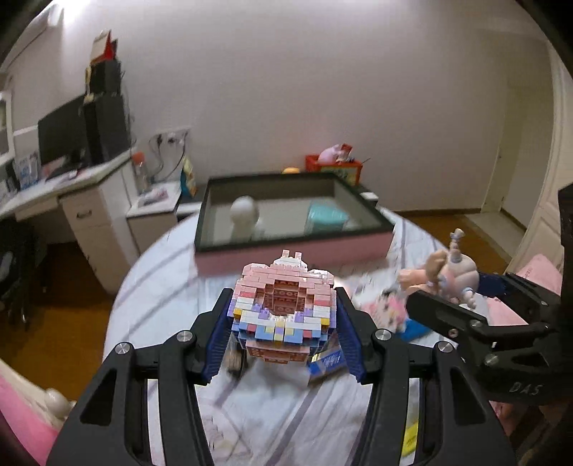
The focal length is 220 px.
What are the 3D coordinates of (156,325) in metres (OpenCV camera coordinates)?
(-0.141, 0.101, 0.206)

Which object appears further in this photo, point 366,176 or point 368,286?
point 366,176

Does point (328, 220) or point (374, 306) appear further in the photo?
point (328, 220)

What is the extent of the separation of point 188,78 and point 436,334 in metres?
1.469

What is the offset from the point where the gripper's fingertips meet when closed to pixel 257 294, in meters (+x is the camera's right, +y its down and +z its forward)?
(-0.012, -0.005, -0.021)

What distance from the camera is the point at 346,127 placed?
4.365 ft

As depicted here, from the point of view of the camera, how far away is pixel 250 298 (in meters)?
0.103

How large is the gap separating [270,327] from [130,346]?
6.1cm

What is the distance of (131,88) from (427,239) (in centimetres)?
157.7

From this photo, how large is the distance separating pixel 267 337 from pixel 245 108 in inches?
52.94

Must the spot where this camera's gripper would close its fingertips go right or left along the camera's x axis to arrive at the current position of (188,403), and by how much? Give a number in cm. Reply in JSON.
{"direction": "left", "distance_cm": 2.7}

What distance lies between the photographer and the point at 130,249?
1006 millimetres

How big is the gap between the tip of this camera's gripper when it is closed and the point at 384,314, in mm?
121

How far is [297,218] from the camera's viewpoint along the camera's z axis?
403 mm

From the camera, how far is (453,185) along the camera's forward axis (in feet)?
5.974

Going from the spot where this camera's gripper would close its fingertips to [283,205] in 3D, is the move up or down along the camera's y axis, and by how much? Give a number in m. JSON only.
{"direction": "up", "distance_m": 0.096}

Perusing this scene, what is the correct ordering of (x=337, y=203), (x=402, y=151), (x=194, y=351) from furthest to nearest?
(x=402, y=151) > (x=337, y=203) > (x=194, y=351)

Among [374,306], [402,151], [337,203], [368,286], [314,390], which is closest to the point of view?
[314,390]

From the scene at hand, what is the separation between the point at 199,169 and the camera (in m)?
1.292

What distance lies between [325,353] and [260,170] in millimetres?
1334

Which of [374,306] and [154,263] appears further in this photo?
[154,263]

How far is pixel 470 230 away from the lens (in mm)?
1778

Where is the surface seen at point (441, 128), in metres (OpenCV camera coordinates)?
(1.459, -0.979, 1.427)

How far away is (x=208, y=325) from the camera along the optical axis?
0.289 ft

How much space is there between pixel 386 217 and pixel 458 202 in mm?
2590

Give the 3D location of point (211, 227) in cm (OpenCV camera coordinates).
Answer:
(-11.9, -1.4, 36.4)

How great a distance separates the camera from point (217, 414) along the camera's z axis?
13.7cm
